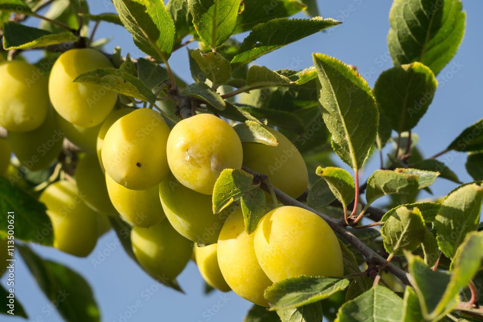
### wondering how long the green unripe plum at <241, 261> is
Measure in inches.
About 1.4 in.

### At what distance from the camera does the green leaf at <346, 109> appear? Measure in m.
About 0.231 m.

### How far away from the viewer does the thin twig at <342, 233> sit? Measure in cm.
About 22.7 cm.

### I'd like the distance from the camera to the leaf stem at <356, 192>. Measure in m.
About 0.233 m.

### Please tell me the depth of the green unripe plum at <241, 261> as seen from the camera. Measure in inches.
About 8.7 in.

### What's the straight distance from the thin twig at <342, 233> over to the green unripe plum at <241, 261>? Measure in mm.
About 41 mm.

